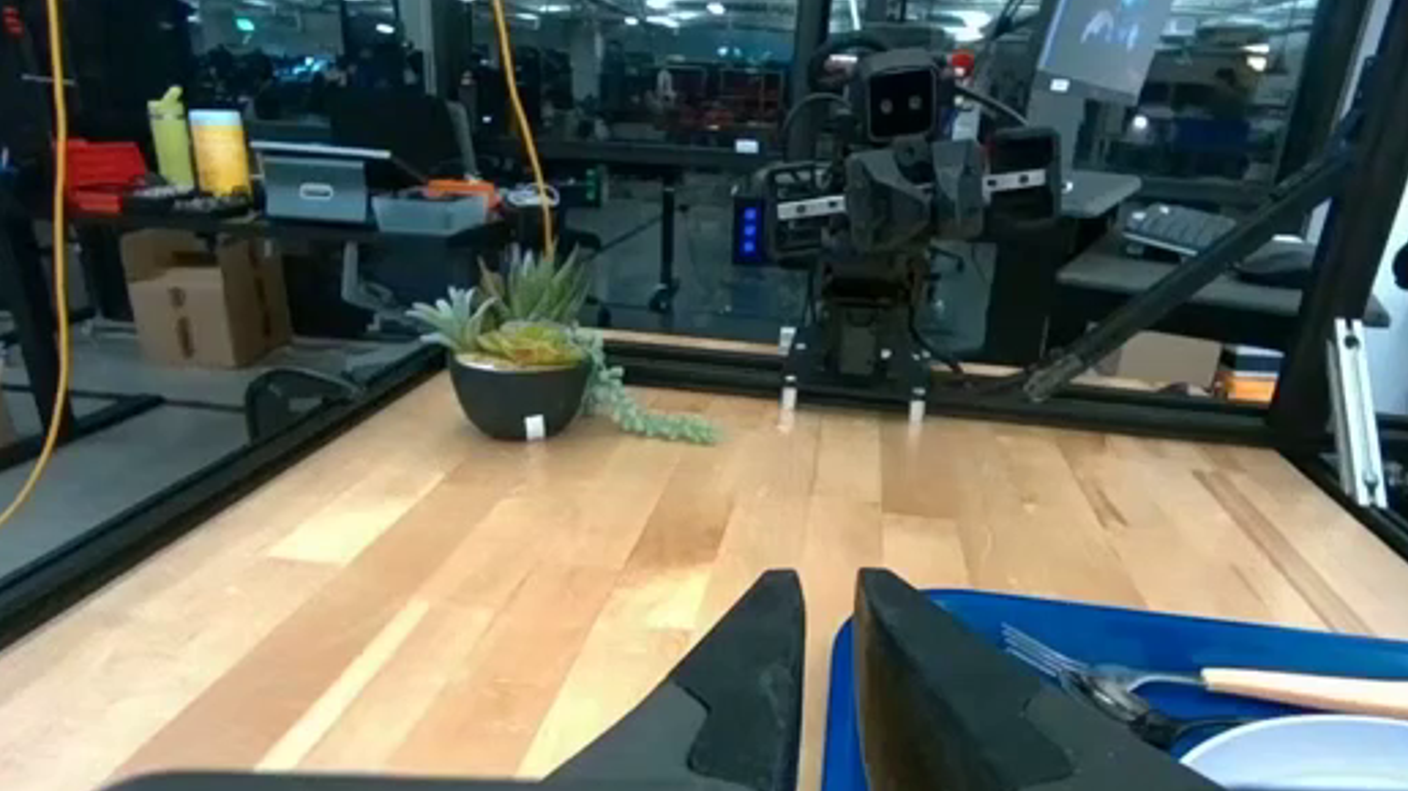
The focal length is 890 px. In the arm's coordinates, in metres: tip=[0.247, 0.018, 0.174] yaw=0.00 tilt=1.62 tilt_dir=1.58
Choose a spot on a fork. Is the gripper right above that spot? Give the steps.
Fork: pixel (1379, 696)
Where the gripper would land: below the image
Gap right in the image ≈ 0.289 m
Gap up in the image ≈ 0.249 m
Image right, in the arm's axes = (cos(yaw), sin(yaw)) = (cos(0.00), sin(0.00)) = (1.000, 0.000)
Image up, in the arm's axes = (-sin(yaw), cos(yaw)) = (0.000, 1.000)
Move = gap right × image right + gap up × image up = 0.289 × (1.000, 0.000) + 0.249 × (0.000, 1.000) = (0.289, 0.249) m
New position = tip + move = (0.247, 0.018) + (0.289, 0.249) = (0.536, 0.267) m
Distance to move = √(0.289² + 0.249²) = 0.381 m
Lined up (within 0.02 m)? 0.381 ≥ 0.02, so no
